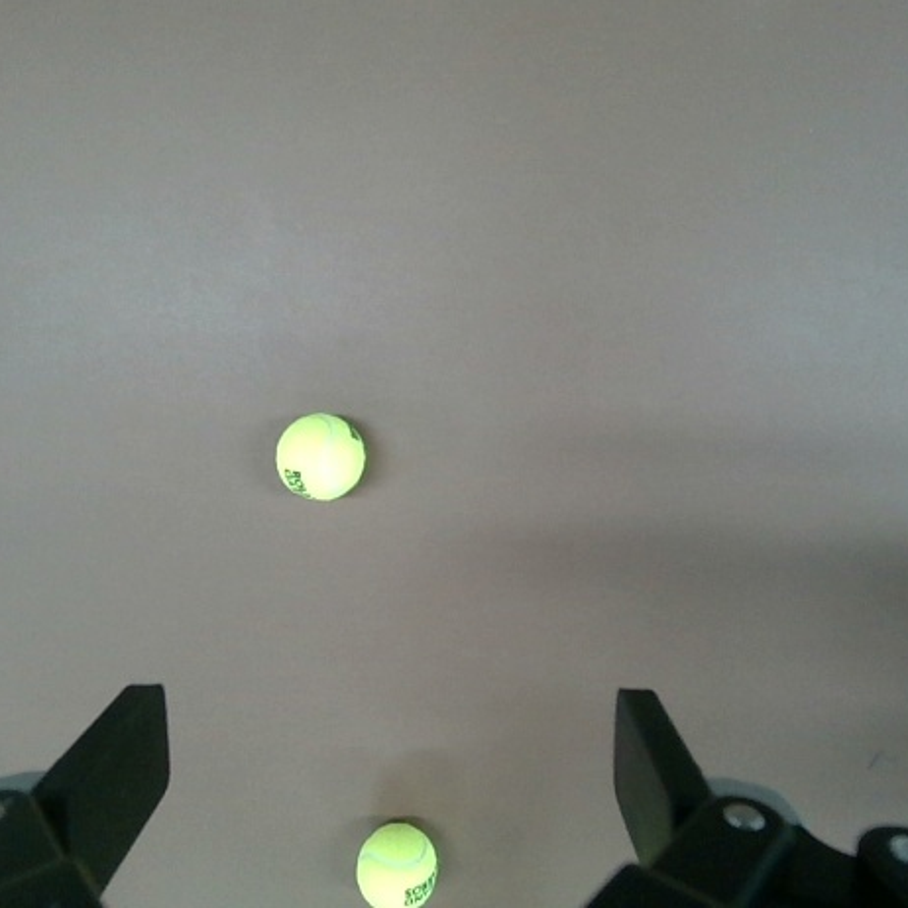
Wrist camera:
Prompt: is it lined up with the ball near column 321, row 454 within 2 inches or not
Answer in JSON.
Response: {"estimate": false}

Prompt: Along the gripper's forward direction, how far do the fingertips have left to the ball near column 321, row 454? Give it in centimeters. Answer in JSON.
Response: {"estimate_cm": 41.9}

